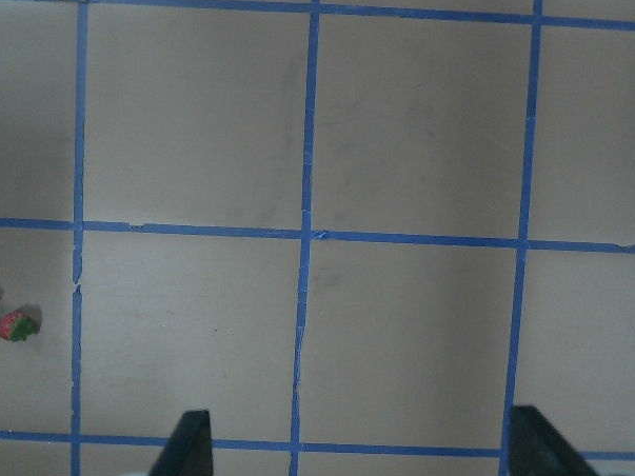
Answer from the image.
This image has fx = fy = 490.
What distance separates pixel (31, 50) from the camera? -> 51.3 cm.
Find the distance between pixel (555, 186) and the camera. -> 53.0 cm.
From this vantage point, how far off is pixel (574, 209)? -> 53.2 cm.
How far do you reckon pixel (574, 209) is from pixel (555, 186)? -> 3.2 cm.
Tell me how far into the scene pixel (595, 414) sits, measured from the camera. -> 54.6 cm.
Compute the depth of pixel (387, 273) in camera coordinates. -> 53.3 cm.
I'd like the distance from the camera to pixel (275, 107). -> 52.1 cm.
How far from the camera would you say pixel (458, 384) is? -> 54.2 cm.
